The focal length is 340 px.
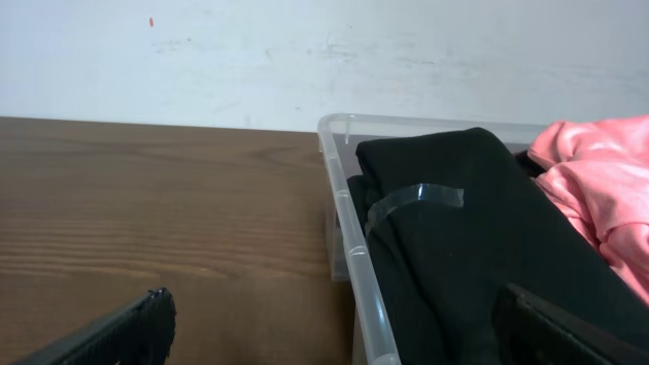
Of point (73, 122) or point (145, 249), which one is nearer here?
point (145, 249)

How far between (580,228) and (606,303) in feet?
0.255

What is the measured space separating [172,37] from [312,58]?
0.223 m

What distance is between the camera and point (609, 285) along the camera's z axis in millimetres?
160

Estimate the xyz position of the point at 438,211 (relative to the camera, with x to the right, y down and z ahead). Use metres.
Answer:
(0.063, 0.016, 0.185)

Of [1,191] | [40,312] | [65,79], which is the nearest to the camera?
[40,312]

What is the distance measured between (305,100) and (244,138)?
12.6 cm

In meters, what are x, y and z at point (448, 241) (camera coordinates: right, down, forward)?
(0.063, 0.030, 0.169)

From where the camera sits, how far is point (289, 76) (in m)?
0.568

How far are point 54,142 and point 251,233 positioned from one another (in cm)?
37.9

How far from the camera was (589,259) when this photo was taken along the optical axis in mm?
170

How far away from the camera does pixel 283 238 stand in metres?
0.368

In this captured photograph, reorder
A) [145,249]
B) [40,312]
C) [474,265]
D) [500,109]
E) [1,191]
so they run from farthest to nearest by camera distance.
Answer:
[500,109]
[1,191]
[145,249]
[40,312]
[474,265]

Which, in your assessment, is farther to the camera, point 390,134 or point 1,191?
point 1,191

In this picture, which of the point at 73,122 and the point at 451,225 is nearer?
the point at 451,225

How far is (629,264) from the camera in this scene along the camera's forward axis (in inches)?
7.03

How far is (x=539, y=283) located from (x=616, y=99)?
0.737m

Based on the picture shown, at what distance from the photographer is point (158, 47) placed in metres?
0.532

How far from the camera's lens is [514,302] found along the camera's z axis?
0.084m

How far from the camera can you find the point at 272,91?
1.902ft

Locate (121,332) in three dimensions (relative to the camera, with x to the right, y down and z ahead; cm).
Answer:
(-4.4, 3.3, 7.2)

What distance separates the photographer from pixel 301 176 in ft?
1.591

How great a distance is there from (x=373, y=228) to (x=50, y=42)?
61.2 cm
